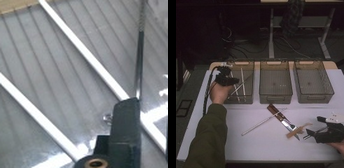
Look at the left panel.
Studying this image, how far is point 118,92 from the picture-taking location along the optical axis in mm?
188

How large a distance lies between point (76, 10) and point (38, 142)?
112 millimetres

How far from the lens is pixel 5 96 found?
0.626 ft

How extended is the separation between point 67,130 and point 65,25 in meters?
0.086

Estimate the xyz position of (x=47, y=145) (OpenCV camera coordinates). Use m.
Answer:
(-0.022, 0.038, 0.172)

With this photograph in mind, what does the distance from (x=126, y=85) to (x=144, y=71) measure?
1.8 cm

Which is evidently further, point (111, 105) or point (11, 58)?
point (11, 58)

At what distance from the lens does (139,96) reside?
0.187 metres

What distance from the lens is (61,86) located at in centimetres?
19.4

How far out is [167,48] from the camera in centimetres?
20.8

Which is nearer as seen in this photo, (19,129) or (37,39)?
(19,129)

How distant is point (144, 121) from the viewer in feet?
0.576

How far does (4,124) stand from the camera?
181mm

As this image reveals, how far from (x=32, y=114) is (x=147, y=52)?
9.5 cm

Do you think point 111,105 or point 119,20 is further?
point 119,20

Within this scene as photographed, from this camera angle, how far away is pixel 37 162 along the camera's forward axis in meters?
0.167

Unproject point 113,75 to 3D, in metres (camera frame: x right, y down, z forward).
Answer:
(0.021, -0.006, 0.197)

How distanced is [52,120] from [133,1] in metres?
0.124

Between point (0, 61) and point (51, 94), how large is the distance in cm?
4.5

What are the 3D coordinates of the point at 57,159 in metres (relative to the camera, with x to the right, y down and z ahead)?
(-0.015, 0.046, 0.167)

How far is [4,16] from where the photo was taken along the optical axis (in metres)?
0.227
